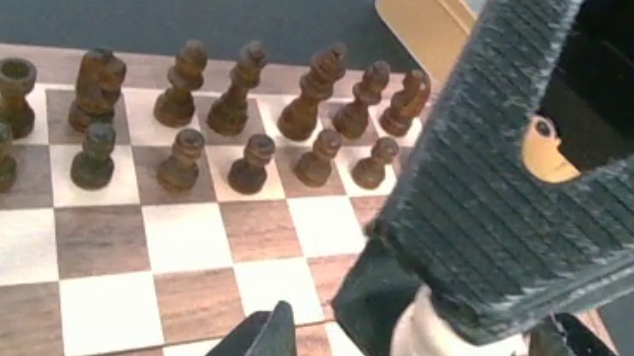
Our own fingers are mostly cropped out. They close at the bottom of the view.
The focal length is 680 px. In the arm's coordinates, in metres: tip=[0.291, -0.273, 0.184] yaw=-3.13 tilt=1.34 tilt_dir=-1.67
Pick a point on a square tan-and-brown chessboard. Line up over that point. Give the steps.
Square tan-and-brown chessboard: pixel (37, 310)
Where the gripper would land: (414, 349)
Gap right in the image ≈ -0.067 m
Gap up in the image ≈ 0.073 m
Image right, in the arm's axes = (cos(yaw), sin(yaw)) = (cos(-3.13), sin(-3.13)) = (-1.000, -0.012)
Image up, in the arm's axes = (-sin(yaw), cos(yaw)) = (0.012, -1.000)
Move = gap right × image right + gap up × image up = -0.067 × (-1.000, -0.012) + 0.073 × (0.012, -1.000) = (0.068, -0.072) m
Goal = tip + move = (0.291, -0.273) + (0.068, -0.072) = (0.359, -0.345) m
Distance to move = √(0.068² + (-0.072)²) = 0.099 m
Lined up already (within 0.02 m)? 0.099 ≥ 0.02, so no
